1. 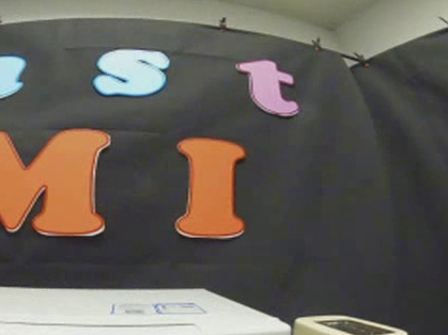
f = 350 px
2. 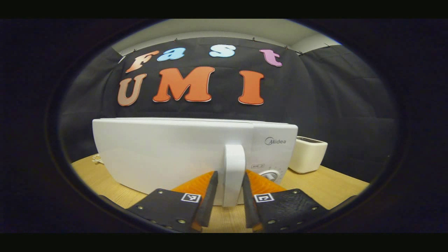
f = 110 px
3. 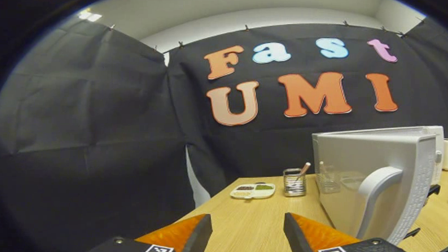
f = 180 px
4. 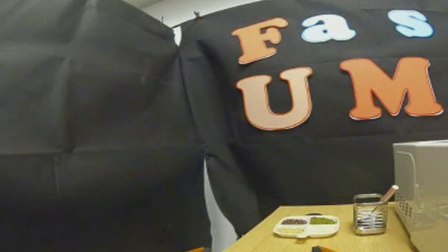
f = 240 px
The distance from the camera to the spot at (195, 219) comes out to 1038 millimeters.
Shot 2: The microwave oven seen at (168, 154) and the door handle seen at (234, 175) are 87 millimeters apart.
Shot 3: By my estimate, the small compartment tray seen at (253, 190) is 644 millimeters from the camera.
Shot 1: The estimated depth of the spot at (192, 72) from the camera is 976 millimeters.
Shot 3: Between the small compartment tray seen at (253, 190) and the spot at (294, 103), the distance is 612 millimeters.
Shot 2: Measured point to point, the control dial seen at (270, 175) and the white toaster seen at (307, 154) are 264 millimeters apart.
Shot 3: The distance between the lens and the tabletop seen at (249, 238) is 306 millimeters.
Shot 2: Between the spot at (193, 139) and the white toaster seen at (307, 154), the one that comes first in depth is the spot at (193, 139).
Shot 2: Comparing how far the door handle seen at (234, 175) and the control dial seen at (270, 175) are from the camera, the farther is the control dial.
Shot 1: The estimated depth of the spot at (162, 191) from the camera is 815 millimeters.
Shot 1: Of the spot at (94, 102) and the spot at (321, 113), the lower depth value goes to the spot at (94, 102).
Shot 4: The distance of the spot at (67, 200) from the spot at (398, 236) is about 916 millimeters.
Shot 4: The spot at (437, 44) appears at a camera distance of 680 millimeters.
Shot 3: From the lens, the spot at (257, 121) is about 1027 millimeters away.
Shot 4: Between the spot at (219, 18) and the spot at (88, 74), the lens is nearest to the spot at (88, 74).
